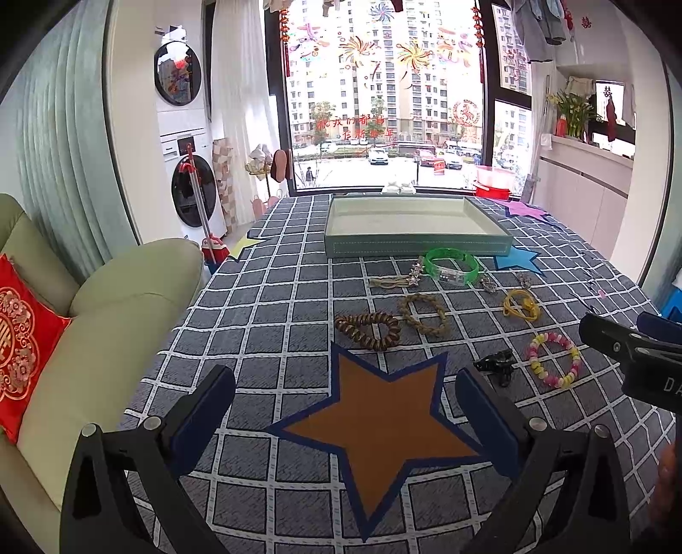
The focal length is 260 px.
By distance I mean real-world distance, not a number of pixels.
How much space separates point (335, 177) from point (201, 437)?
7.679 feet

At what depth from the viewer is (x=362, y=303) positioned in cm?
28.4

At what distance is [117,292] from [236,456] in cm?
61.3

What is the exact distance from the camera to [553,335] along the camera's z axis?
210 mm

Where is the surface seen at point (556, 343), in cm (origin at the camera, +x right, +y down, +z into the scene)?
(22.6, 5.5, 20.7)

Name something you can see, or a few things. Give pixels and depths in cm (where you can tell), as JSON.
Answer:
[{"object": "light green sofa", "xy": [98, 324]}, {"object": "braided bracelet", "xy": [424, 314]}, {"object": "red cushion", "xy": [19, 341]}, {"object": "brown coil tie", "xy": [368, 330]}, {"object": "black hair clip", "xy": [497, 365], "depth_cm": 18.3}, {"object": "empty pale green tray", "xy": [416, 249], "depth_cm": 35.8}]

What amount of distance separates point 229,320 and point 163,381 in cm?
10.2

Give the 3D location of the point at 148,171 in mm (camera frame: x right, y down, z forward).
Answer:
(-767, -470, 739)

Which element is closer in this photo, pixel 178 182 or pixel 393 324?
pixel 393 324

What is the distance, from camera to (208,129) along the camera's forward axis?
1463mm

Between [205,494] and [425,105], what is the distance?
7.991 feet

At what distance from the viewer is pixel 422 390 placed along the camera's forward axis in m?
0.191

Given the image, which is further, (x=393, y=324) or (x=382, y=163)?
(x=382, y=163)

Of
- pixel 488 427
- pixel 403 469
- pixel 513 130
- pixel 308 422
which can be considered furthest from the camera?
pixel 513 130

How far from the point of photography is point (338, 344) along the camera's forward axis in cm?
23.7

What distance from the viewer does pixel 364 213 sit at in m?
0.507

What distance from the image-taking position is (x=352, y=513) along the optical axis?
0.117m

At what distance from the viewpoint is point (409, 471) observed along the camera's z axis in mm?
138
